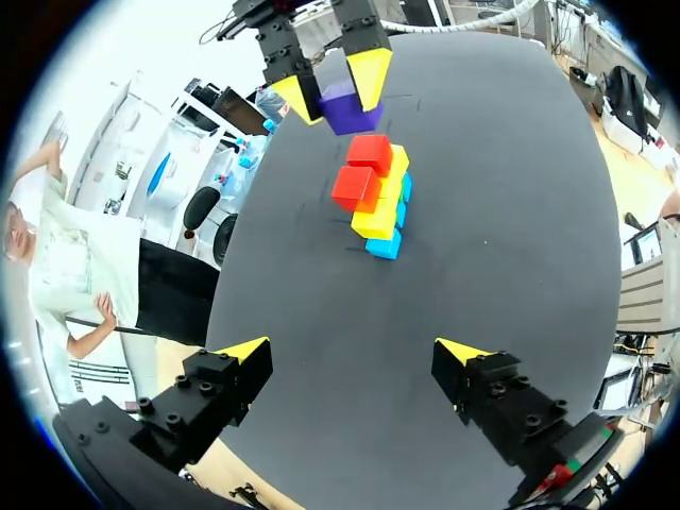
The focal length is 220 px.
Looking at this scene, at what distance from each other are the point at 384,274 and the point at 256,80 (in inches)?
93.21

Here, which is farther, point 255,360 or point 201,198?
point 201,198

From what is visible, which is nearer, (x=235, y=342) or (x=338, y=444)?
(x=338, y=444)

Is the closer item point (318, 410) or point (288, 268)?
point (318, 410)

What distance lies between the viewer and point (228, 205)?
1.198 m

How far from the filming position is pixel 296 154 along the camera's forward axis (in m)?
0.399

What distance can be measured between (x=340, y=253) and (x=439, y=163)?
0.609 ft

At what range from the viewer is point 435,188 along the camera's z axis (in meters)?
0.264

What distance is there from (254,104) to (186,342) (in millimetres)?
1935

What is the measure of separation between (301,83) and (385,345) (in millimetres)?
262

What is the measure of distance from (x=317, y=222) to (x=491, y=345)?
287 millimetres

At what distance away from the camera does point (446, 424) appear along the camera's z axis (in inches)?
7.43

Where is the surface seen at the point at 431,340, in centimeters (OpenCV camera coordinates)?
(9.0, 9.0, 22.5)

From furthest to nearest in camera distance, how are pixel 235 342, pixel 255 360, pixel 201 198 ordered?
pixel 201 198 → pixel 235 342 → pixel 255 360

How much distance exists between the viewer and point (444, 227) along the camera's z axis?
248mm

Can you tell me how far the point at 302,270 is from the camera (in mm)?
324

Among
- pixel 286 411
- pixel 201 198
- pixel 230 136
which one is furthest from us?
pixel 230 136

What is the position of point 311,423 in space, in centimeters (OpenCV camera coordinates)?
(-5.6, 23.8, 25.8)

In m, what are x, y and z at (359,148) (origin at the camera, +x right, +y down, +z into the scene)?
(0.008, -0.098, 0.179)

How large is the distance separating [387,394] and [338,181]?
0.239m

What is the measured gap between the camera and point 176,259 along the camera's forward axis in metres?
0.683

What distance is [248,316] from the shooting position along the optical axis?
0.353m

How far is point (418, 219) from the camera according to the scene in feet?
0.870
